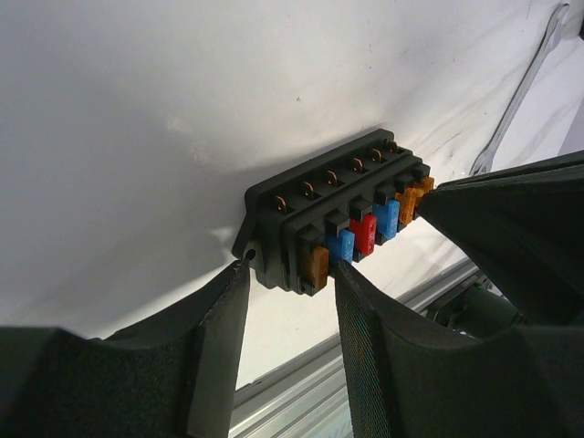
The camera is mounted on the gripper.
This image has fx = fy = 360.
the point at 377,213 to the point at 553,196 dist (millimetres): 68
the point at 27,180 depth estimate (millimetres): 94
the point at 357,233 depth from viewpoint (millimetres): 158
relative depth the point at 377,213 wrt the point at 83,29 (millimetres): 79
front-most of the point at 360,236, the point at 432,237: point at 360,236
